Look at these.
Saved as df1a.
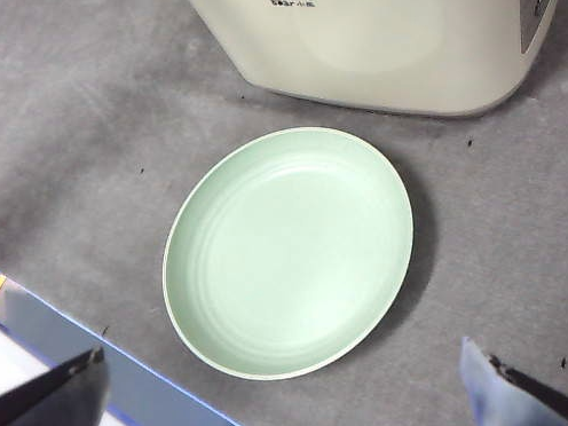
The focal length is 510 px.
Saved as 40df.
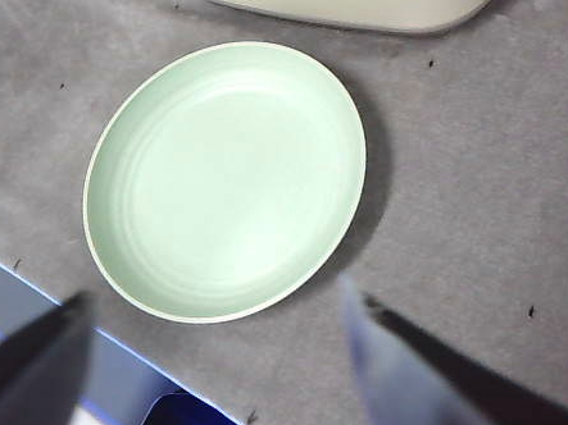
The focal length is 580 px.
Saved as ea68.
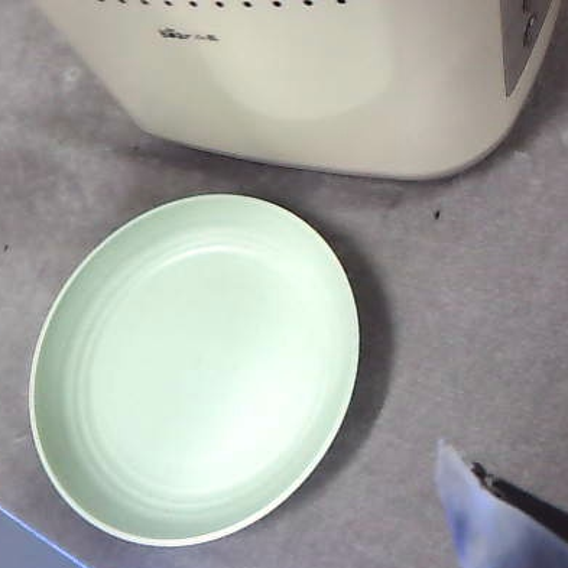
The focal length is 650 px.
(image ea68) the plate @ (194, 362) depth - 370 millimetres
